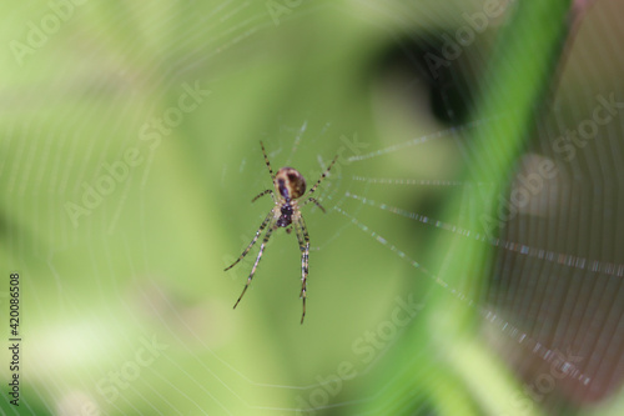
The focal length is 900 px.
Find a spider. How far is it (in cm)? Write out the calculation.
Pixel: (285, 217)
Endpoints: (293, 169), (301, 322)
Span in pixels = sqrt((301 - 293)**2 + (322 - 169)**2) = 153 px
Real span ~ 1.4 cm
Distance = focal length * real span / span in pixels = 900 * 1.4 / 153 = 8.2 cm
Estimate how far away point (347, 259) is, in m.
0.075
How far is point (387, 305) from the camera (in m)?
0.074
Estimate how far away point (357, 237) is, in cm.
7.4
